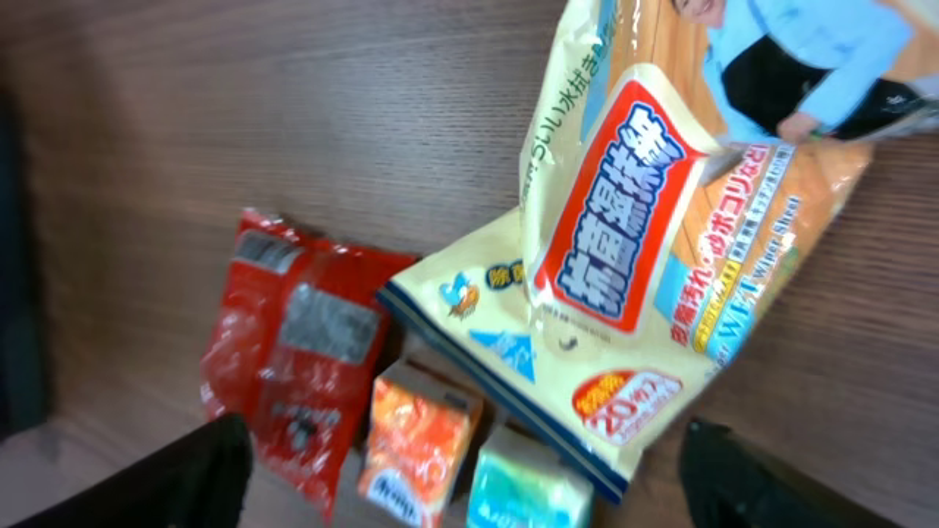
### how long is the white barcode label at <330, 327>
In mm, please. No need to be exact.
~44 mm.

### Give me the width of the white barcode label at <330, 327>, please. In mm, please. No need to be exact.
~30 mm.

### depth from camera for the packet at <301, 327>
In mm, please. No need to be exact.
~235 mm.

